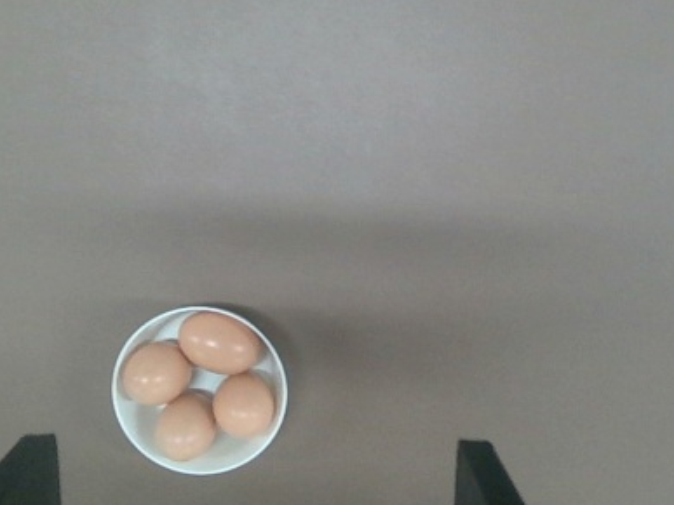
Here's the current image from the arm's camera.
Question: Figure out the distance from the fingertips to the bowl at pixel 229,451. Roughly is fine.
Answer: 13 inches

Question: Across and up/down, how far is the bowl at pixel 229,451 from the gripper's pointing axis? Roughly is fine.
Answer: 2 inches left, 6 inches down

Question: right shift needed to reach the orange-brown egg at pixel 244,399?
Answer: no

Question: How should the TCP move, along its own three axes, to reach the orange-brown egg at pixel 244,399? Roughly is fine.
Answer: 1 inch left, 4 inches down, 11 inches forward

